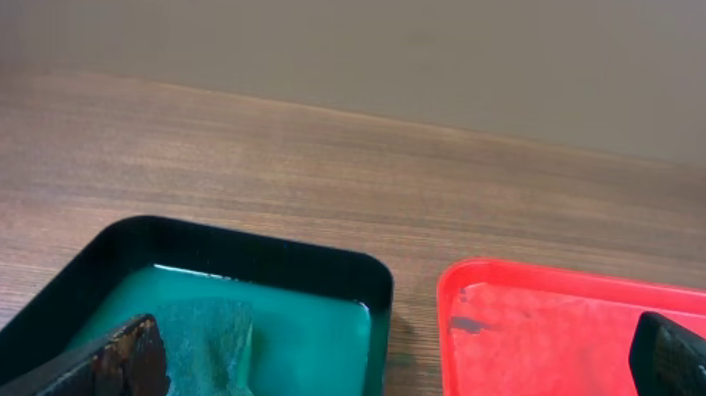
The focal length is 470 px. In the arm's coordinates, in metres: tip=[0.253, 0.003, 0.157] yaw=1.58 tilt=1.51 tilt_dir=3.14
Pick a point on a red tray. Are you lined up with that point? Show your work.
Red tray: pixel (535, 321)
Going straight down, the gripper lands: below the picture
Error right in the picture ≈ 0.130 m
Error up in the picture ≈ 0.178 m
Picture right, in the arm's axes = (cos(yaw), sin(yaw)) = (cos(1.58), sin(1.58)) = (-0.009, 1.000)
Picture up, in the arm's axes = (-sin(yaw), cos(yaw)) = (-1.000, -0.009)
Move = error right × picture right + error up × picture up = 0.130 × (-0.009, 1.000) + 0.178 × (-1.000, -0.009) = (-0.179, 0.128) m
Target = tip + move = (0.253, 0.003) + (-0.179, 0.128) = (0.074, 0.131) m
Length of the move = √((-0.179)² + 0.128²) = 0.220 m
Lined up (within 0.02 m)? 0.220 ≥ 0.02, so no
